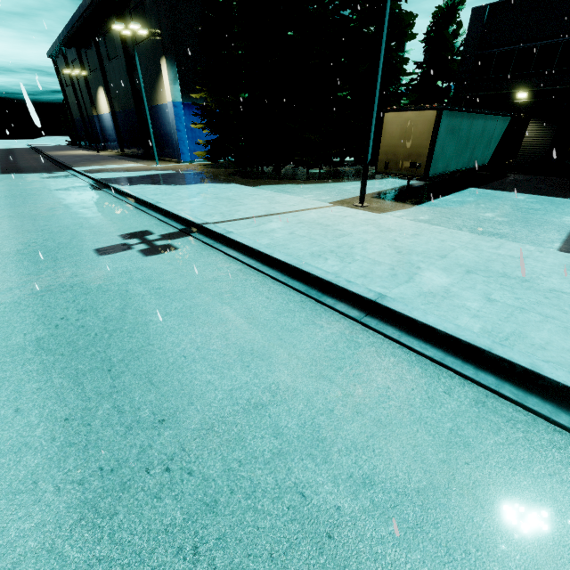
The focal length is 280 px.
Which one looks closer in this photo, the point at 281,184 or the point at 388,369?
the point at 388,369

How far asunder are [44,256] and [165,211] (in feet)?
14.2

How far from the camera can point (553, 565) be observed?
2.12m

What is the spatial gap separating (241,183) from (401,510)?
57.1ft

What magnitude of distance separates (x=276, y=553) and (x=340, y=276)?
4.34 metres

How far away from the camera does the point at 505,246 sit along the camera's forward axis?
7.27 m

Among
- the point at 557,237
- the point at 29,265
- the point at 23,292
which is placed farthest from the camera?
the point at 557,237

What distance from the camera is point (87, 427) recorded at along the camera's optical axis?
3.12m

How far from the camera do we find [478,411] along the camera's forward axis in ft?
10.8

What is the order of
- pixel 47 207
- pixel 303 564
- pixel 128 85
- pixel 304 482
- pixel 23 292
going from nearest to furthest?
pixel 303 564 → pixel 304 482 → pixel 23 292 → pixel 47 207 → pixel 128 85

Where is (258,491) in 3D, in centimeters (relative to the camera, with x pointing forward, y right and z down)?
(257, -24, 186)

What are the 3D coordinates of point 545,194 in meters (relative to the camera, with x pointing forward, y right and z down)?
(14.00, 12.80, -4.44)

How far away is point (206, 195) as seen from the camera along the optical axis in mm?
13211

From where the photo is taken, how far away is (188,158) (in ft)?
94.0

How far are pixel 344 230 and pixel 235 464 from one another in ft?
23.0

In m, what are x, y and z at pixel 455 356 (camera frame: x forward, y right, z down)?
(3.99, 2.39, 1.00)

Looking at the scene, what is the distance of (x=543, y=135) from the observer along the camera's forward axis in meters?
19.2

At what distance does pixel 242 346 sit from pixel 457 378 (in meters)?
2.96

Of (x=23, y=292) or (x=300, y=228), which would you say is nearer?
(x=23, y=292)

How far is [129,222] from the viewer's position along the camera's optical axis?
10.3 meters

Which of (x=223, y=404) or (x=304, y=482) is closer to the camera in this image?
(x=304, y=482)

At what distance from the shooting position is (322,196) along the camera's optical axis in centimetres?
1375

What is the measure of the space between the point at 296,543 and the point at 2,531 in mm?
2387
